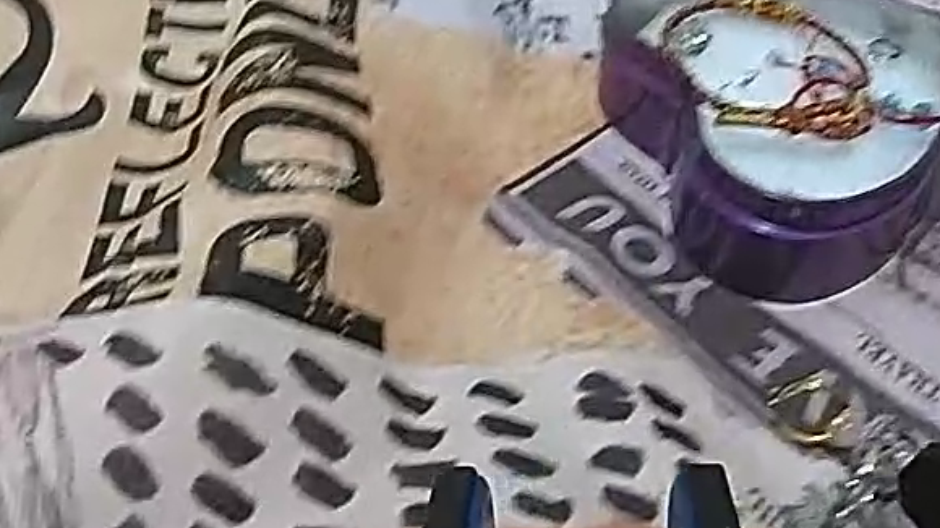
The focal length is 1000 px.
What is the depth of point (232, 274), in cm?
17.6
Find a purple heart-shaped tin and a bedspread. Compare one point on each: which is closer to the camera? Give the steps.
Purple heart-shaped tin: pixel (786, 93), depth ~ 25.7 cm
Bedspread: pixel (101, 166), depth ~ 20.8 cm
Compare the depths: 20.8 < 25.7
Closer to the camera: bedspread
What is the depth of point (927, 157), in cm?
23.1
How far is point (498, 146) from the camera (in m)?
0.256
